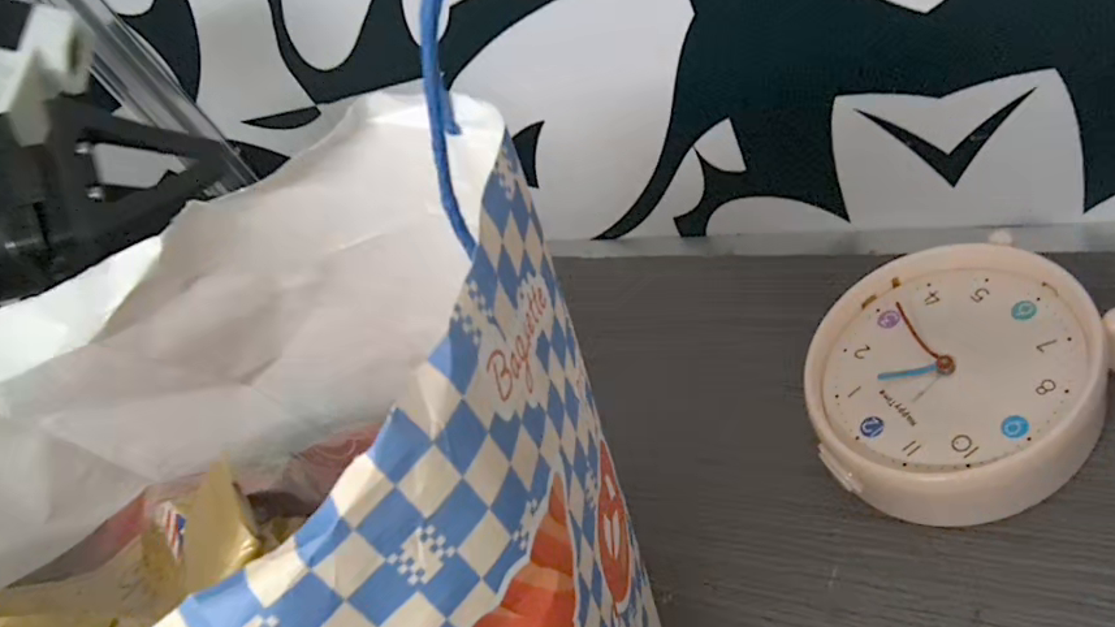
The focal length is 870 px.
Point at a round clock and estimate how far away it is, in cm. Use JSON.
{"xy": [967, 351], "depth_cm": 39.4}
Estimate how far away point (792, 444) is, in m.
0.448
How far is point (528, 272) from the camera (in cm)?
23.1
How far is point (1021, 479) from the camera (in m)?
0.357
